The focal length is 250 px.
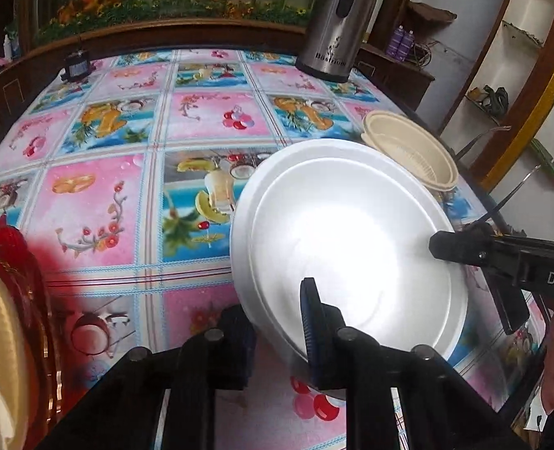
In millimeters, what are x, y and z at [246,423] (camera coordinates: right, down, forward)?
(-19, 120, 117)

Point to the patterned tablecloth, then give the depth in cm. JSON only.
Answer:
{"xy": [116, 164], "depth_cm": 21.6}

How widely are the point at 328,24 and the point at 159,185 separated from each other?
45.1cm

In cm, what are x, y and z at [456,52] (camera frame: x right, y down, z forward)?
(113.0, -108.5, 100.7)

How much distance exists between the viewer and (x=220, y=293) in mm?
168

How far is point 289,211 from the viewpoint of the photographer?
0.155 m

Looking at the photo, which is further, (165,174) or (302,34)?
(302,34)

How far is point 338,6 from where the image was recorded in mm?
321

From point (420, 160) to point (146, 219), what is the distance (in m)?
0.359

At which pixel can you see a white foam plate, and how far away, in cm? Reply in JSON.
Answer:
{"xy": [347, 238], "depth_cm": 17.4}

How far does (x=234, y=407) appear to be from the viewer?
0.403ft

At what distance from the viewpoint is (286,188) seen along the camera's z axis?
0.148 meters

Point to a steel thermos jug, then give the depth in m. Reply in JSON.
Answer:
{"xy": [339, 19], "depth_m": 0.360}

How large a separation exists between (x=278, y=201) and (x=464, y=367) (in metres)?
0.224

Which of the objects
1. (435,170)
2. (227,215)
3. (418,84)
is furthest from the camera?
(418,84)

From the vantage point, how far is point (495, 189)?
0.951 metres

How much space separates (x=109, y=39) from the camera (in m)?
0.726

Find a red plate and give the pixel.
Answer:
[26,271]

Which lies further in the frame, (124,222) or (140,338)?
(124,222)

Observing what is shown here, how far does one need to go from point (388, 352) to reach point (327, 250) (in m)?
0.098

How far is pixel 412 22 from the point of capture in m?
1.009
